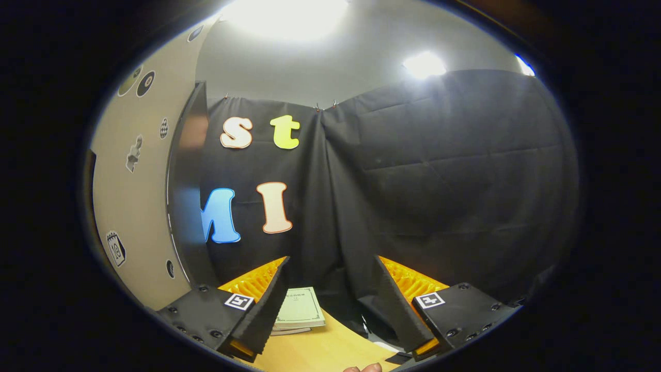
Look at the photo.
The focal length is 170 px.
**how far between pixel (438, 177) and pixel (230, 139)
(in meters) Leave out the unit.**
1.079

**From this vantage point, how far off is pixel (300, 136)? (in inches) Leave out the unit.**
42.3

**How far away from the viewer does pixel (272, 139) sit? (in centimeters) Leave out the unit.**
94.6

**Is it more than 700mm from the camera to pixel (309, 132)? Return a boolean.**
True

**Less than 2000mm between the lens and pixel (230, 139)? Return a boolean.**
True

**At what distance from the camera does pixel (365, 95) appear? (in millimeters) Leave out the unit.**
914

